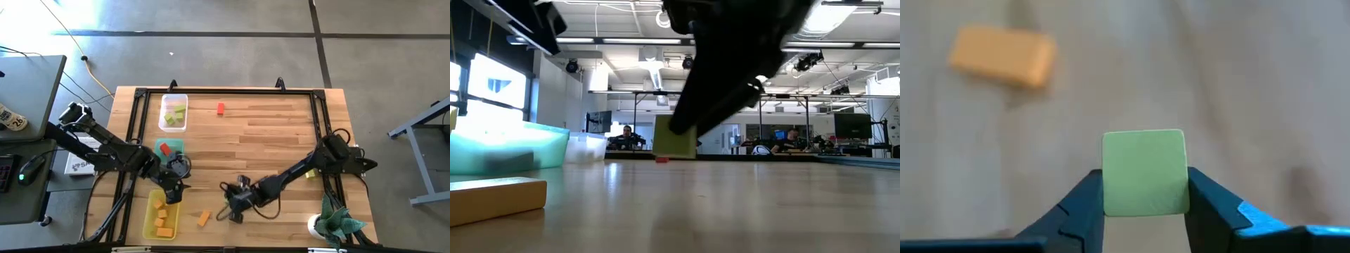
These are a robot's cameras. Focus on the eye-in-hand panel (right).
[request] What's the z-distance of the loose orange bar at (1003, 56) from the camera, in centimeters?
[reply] 17.0 cm
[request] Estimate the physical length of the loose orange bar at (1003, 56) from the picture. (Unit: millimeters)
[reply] 67 mm
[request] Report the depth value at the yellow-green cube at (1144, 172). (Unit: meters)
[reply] 0.098 m
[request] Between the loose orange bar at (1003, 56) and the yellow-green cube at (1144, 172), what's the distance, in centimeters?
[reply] 12.4 cm
